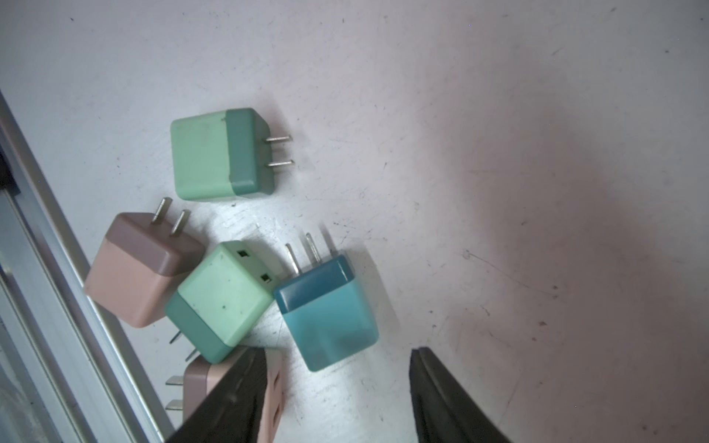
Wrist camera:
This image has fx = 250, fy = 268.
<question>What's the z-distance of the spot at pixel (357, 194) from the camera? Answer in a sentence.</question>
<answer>The camera is 5.8 in from the spot at pixel (357, 194).</answer>
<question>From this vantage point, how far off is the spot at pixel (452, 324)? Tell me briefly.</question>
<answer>Around 5.6 in.</answer>
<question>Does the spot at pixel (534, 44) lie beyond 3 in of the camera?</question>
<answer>yes</answer>
